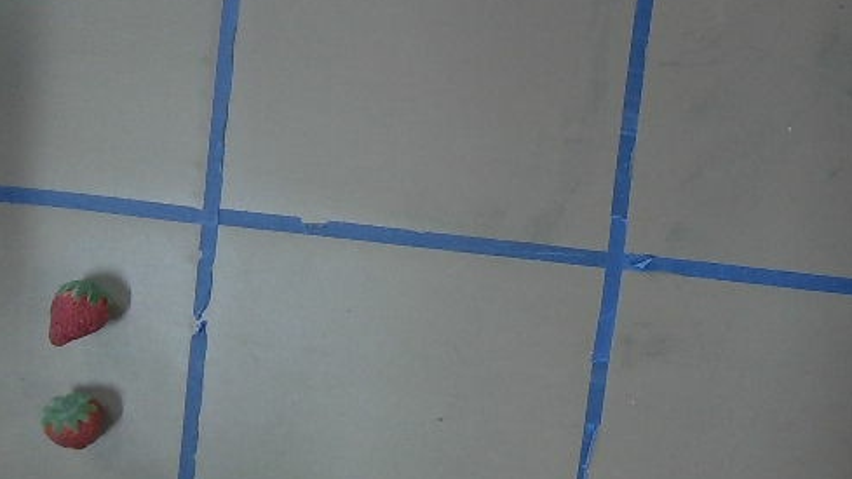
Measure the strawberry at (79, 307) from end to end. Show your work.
True size ≈ 3.2 cm
Opposite edges: (79, 281), (79, 337)
Apparent size = 337 − 281 = 56 px
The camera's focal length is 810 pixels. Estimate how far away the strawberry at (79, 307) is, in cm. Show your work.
Depth = focal length × true size / apparent size = 810 × 3.2 / 56 = 46.3 cm
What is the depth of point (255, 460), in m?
0.495
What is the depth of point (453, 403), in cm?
49.2
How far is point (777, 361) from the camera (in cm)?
48.9
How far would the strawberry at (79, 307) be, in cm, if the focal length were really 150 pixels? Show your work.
Depth = focal length × true size / apparent size = 150 × 3.2 / 56 = 8.6 cm
